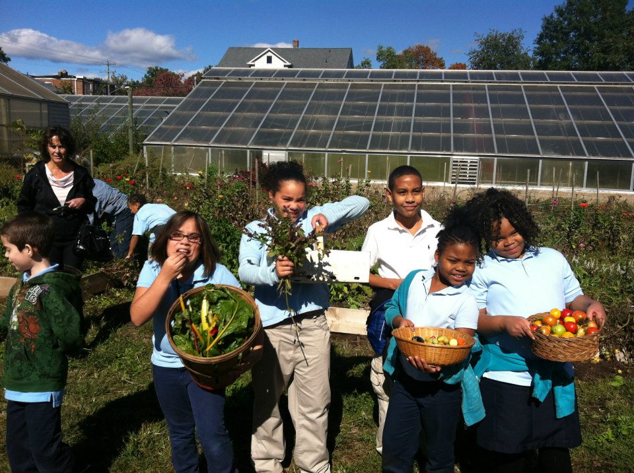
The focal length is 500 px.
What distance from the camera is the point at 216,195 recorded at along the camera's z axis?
263 inches

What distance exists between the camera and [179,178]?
1003 centimetres

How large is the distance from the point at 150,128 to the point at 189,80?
3081 cm

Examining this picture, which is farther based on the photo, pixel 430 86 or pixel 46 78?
pixel 46 78

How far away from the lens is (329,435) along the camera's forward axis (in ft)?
11.2

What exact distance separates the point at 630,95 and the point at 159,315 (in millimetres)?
17609

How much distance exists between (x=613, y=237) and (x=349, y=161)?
8.48 metres

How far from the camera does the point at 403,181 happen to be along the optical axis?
2.85 metres

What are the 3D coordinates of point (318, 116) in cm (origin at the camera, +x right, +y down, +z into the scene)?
(5, -385, 1603)

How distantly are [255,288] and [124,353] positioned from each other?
2428 mm

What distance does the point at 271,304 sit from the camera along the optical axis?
2674 mm

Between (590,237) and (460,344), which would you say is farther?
(590,237)

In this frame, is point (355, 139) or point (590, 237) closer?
point (590, 237)

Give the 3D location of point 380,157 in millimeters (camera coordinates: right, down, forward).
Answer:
(1800, -2243, 14297)

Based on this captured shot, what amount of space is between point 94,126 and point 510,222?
18.3 meters

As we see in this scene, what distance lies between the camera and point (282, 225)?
233 cm

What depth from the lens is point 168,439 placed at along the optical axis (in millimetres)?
3359

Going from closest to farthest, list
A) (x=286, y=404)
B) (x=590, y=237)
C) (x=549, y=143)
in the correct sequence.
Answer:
(x=286, y=404)
(x=590, y=237)
(x=549, y=143)

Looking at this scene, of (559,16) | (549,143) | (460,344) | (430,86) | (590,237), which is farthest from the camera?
(559,16)

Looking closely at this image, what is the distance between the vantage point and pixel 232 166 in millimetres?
15023

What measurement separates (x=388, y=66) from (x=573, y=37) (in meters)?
17.2

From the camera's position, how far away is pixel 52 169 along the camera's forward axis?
168 inches

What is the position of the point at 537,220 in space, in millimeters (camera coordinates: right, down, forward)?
(3094, -222, 7016)
